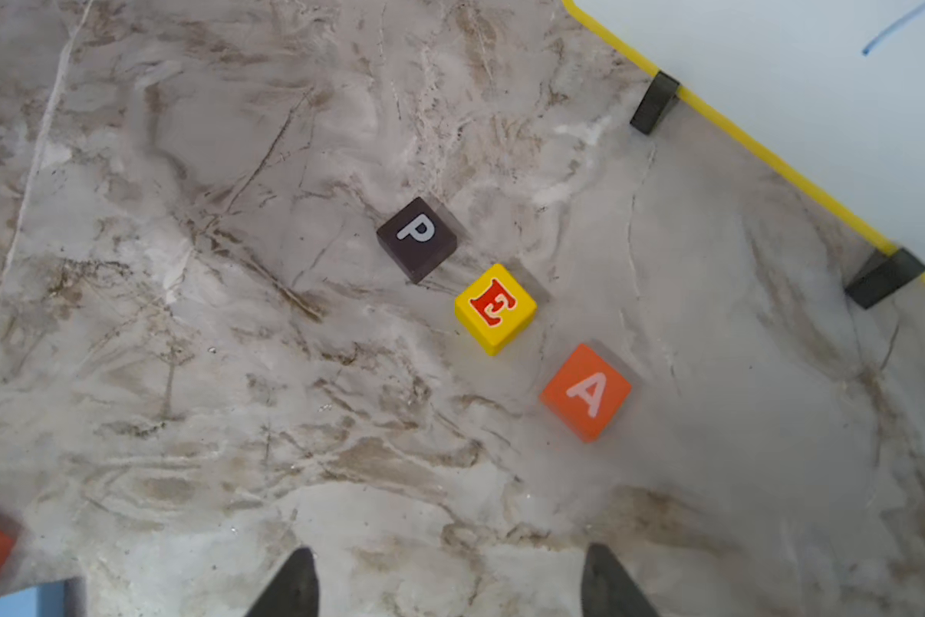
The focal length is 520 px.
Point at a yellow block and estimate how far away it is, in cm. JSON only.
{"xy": [494, 306], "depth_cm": 24.1}
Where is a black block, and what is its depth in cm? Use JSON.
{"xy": [417, 239], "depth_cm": 25.9}
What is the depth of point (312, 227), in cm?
27.9
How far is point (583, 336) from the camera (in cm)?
25.6
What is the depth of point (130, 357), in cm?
25.5
